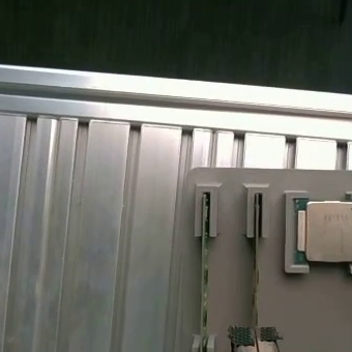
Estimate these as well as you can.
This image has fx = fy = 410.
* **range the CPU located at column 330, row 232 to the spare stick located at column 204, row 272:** 94 millimetres
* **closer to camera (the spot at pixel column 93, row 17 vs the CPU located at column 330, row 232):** the CPU located at column 330, row 232
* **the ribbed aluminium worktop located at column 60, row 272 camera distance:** 320 millimetres
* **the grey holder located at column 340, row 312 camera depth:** 286 millimetres
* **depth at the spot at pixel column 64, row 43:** 1230 millimetres
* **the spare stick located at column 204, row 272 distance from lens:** 281 millimetres
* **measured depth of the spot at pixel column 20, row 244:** 325 millimetres
